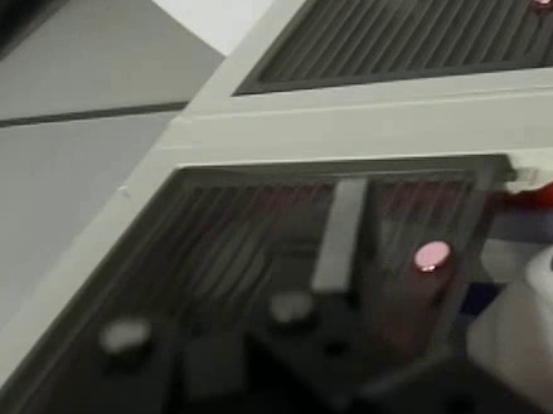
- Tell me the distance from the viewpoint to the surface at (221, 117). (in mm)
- Approx. 548 millimetres.
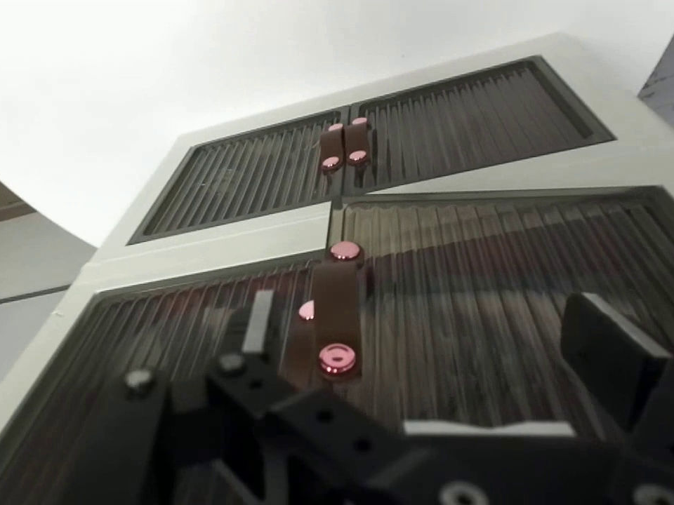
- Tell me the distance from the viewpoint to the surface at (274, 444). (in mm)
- Approx. 97 millimetres.
